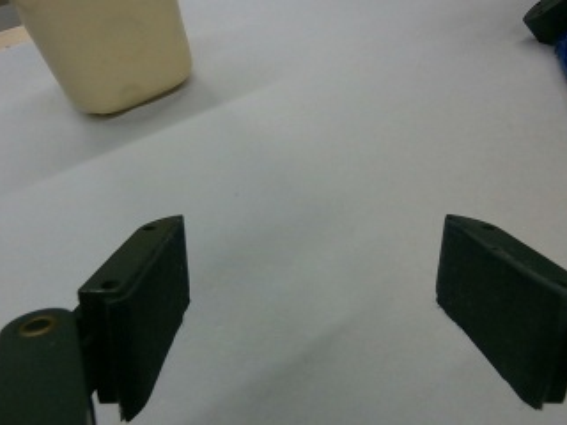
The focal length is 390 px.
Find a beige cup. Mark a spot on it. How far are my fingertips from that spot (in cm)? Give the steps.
Where the fingertips would meet: at (313, 238), depth ≈ 11.4 cm
Beige cup: at (110, 43), depth ≈ 21.3 cm
Ahead = object depth - fingertip depth = 21.3 - 11.4 = 9.9 cm
Right of the fingertips ≈ -10.5 cm
Down from the fingertips ≈ -10.2 cm
Straight-line distance = sqrt(ahead^2 + right^2 + down^2) = sqrt(9.9^2 + (-10.5)^2 + (-10.2)^2) = 17.7 cm
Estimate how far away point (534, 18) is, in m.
0.262
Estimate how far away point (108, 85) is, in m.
0.228
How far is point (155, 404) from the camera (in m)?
0.138
